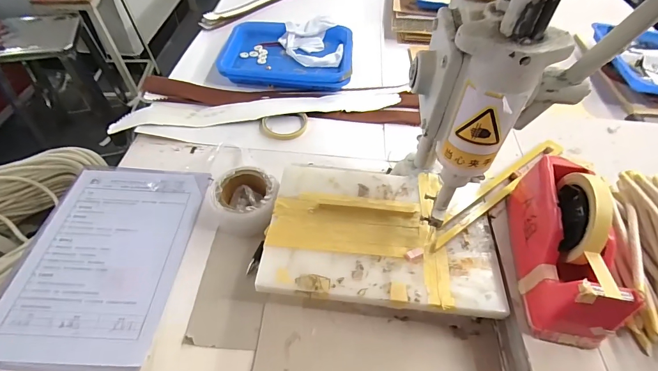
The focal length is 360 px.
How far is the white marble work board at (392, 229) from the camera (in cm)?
47.8
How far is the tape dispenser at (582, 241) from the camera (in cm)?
40.6
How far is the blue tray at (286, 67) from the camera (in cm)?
81.0
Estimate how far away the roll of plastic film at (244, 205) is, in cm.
54.3
